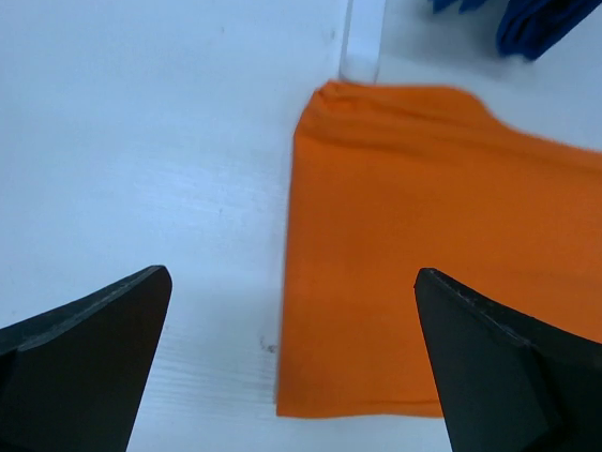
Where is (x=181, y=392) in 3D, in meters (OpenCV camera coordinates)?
(-0.093, 0.130, 0.327)

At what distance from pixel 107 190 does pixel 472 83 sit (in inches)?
13.13

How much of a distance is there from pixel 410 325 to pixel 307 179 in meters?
0.15

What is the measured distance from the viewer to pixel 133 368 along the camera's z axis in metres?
0.12

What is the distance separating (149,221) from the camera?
0.33 meters

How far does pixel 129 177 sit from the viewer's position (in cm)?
33.3

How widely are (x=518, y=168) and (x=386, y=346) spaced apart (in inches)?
7.71

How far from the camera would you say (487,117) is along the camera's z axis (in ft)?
1.18

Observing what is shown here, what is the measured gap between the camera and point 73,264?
0.32 meters

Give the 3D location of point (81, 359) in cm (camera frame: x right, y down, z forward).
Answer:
(-4.9, 3.0, 9.4)

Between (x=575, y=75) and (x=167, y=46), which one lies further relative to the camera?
(x=575, y=75)

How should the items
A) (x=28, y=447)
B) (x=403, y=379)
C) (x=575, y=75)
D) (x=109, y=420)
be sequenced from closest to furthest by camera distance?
(x=28, y=447)
(x=109, y=420)
(x=403, y=379)
(x=575, y=75)

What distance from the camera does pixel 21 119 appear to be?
324 mm

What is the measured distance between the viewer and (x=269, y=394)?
0.34 m

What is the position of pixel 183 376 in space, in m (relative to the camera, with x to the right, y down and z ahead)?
(-0.092, 0.118, 0.328)

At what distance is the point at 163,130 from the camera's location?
1.114 feet

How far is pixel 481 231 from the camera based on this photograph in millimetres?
358

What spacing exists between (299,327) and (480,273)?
0.16 m

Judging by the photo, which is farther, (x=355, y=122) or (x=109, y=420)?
(x=355, y=122)

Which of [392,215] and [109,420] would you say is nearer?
[109,420]

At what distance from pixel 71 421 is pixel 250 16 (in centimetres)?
34.6

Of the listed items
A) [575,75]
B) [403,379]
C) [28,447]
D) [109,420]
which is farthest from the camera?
[575,75]

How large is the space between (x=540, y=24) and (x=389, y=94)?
0.12 meters
